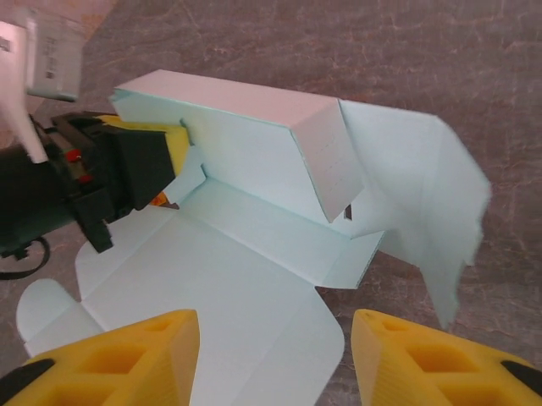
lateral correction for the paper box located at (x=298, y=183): 0.016 meters to the right
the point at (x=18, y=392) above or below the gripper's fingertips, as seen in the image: below
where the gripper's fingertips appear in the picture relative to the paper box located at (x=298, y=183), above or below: below
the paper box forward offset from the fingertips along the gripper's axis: 0.138 meters
